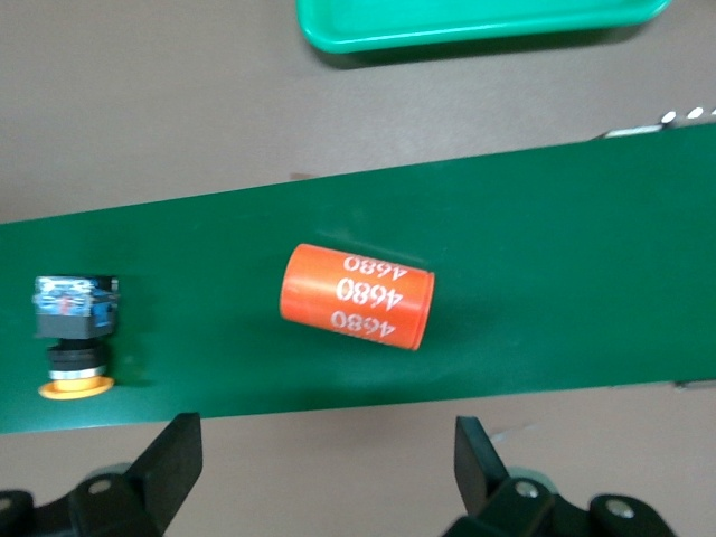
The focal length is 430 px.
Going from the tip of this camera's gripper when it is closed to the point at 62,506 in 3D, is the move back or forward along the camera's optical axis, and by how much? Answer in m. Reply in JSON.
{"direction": "back", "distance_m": 0.059}

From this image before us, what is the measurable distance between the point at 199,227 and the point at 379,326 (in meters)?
0.14

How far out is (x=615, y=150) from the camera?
24.9cm

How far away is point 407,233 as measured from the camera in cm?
26.4

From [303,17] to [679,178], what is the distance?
0.859 ft

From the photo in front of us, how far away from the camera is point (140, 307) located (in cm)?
28.4

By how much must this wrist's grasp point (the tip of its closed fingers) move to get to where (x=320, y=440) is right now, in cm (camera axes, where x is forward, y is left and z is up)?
(19.8, 2.3, -8.2)

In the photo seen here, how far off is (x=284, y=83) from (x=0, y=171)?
0.26 meters

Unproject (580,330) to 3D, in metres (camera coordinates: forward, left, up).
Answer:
(0.260, -0.132, -0.036)

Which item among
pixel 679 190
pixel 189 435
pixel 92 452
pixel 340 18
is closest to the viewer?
pixel 189 435

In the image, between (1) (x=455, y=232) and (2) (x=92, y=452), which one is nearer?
(1) (x=455, y=232)

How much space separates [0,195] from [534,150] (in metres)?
0.42

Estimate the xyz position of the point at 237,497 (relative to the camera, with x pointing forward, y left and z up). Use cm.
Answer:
(37.5, 10.7, -19.8)

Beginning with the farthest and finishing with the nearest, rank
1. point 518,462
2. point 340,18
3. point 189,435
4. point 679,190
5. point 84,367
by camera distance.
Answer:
point 518,462 > point 340,18 > point 84,367 > point 679,190 > point 189,435

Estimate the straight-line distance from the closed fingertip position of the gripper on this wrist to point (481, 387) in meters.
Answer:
0.13

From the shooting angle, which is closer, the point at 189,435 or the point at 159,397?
the point at 189,435

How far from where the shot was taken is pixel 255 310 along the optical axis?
0.910ft

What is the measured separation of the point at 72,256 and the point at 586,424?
396mm

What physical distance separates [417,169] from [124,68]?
10.21 inches

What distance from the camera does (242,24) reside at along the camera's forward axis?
0.33 m

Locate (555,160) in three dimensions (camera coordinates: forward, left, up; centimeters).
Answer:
(25.2, -11.4, 6.4)

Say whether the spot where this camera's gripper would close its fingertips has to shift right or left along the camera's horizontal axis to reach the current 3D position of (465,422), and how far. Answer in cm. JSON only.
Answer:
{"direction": "right", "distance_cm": 4.5}

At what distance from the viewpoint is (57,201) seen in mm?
362

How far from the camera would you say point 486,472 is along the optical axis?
114 mm

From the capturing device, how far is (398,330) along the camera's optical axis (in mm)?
211

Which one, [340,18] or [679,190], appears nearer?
[679,190]

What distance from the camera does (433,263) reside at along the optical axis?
264 millimetres
